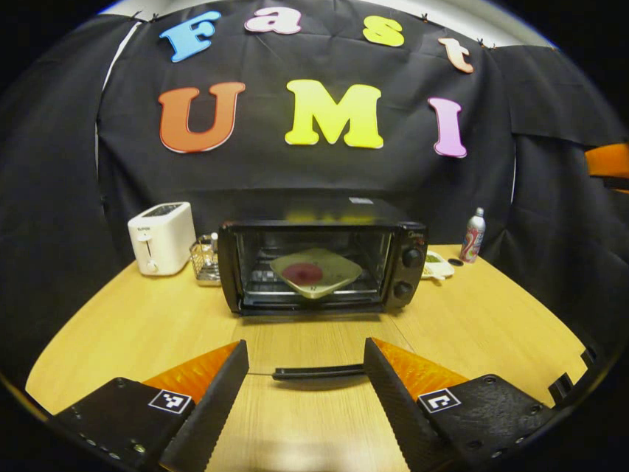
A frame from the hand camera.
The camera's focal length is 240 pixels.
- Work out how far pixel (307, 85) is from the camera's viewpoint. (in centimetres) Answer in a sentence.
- The distance from the camera to pixel (307, 85) is 63.5 cm.
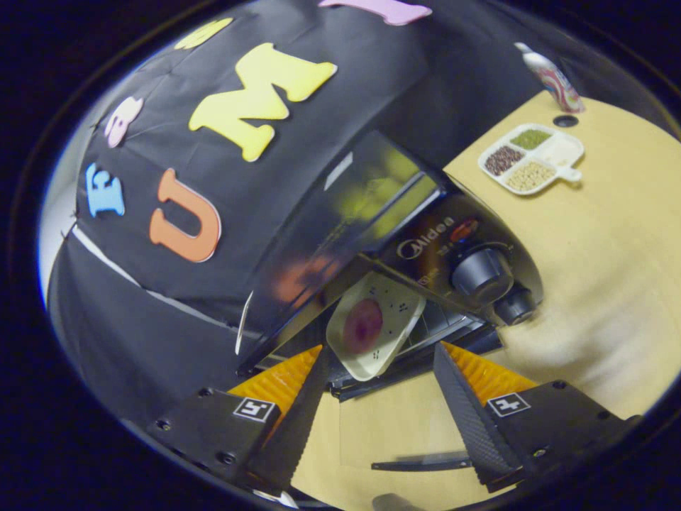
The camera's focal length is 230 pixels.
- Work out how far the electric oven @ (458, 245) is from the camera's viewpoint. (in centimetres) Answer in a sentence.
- The distance from the camera to the electric oven @ (458, 245) is 9.6 cm.
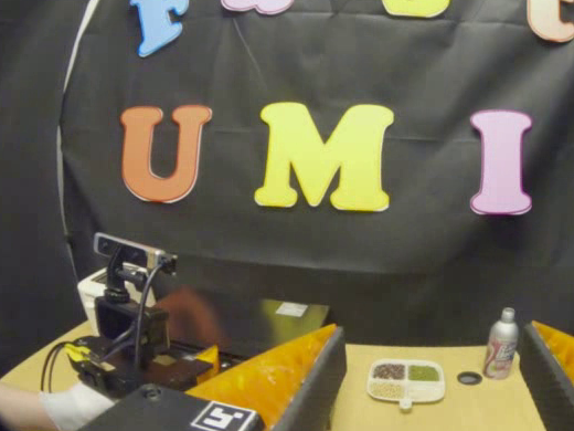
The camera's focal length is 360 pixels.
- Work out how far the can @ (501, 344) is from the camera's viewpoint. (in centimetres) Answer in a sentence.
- The distance from the camera to the can @ (501, 344) is 56.8 cm.
